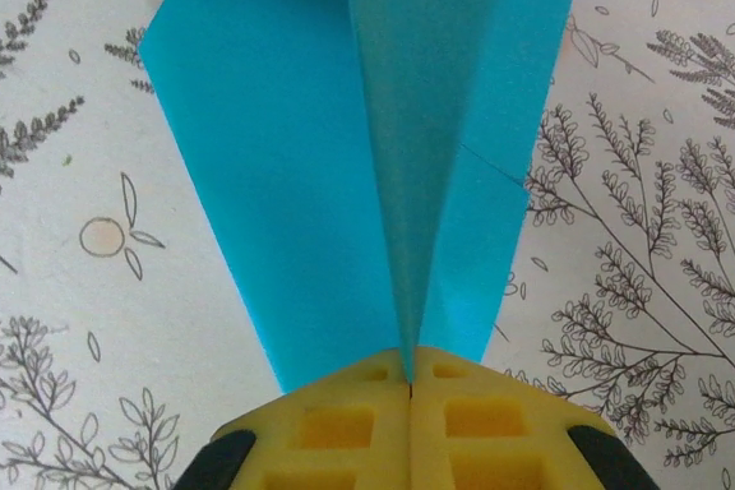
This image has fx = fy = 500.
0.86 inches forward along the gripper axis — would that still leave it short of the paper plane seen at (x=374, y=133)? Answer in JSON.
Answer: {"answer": true}
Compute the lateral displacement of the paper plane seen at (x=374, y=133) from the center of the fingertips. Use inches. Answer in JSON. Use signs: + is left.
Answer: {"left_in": 0.3}
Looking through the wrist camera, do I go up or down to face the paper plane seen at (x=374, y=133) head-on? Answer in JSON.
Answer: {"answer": "up"}
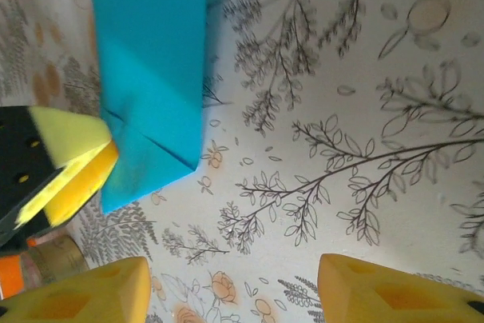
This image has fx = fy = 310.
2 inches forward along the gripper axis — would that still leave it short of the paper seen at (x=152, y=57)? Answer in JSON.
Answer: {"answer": true}
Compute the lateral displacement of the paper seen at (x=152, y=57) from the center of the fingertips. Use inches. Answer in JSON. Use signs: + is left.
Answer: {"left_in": 1.5}
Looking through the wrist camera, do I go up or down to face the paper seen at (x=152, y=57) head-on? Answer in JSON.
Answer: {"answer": "up"}
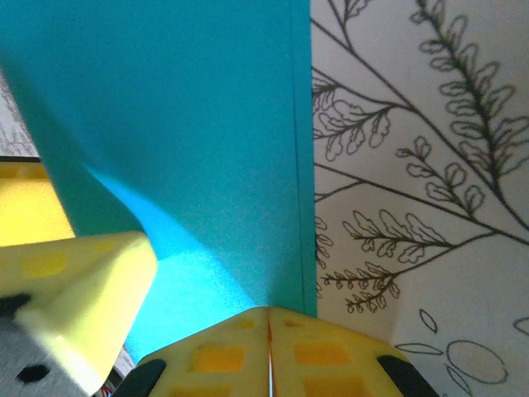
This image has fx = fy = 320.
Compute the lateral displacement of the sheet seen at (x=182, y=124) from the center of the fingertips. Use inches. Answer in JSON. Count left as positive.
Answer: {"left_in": 0.8}
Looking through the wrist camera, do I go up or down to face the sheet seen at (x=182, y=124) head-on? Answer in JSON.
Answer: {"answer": "up"}
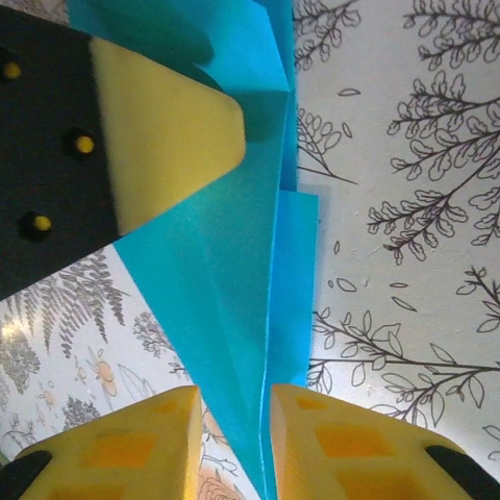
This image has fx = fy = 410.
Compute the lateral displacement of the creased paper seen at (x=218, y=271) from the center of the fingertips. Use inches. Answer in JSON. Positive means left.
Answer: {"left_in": 0.2}
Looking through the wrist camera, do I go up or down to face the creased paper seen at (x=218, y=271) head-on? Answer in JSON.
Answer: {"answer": "up"}
